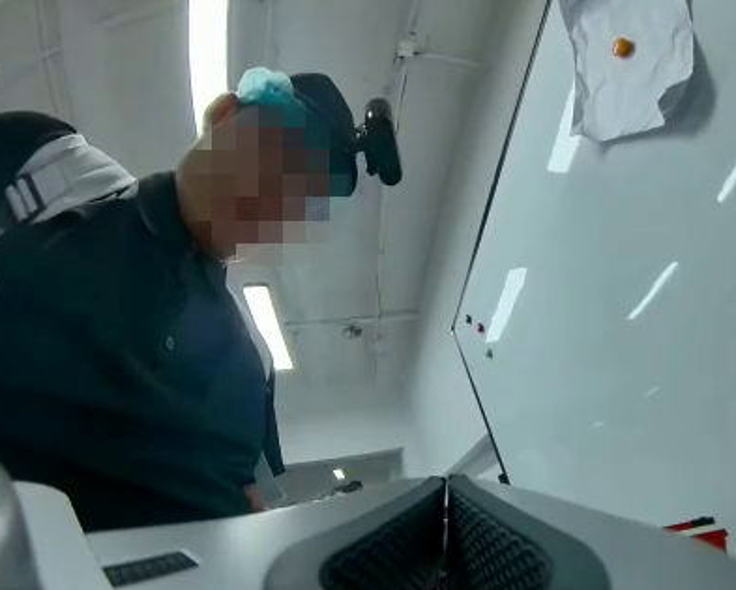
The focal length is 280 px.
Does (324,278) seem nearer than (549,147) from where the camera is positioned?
No

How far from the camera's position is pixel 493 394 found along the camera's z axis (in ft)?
2.410

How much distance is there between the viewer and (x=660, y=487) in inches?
7.52

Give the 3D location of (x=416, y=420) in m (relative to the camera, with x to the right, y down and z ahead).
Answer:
(0.566, 1.595, 3.335)

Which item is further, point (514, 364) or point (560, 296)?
point (514, 364)

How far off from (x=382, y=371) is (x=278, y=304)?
162.6 cm

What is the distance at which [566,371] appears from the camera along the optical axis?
0.421 metres

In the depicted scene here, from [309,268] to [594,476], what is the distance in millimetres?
2552

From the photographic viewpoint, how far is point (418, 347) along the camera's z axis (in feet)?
10.240

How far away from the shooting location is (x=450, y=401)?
215.2 centimetres

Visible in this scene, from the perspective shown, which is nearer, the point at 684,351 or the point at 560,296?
the point at 684,351

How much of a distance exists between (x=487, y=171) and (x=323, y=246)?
58.05 inches

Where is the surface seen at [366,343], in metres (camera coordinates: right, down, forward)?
(-0.033, 0.562, 3.310)

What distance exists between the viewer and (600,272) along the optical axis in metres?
0.344

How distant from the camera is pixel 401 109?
5.728 feet

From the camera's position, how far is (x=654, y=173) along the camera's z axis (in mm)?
234

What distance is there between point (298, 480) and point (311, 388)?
1.282 m

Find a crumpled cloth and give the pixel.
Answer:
(632, 25)
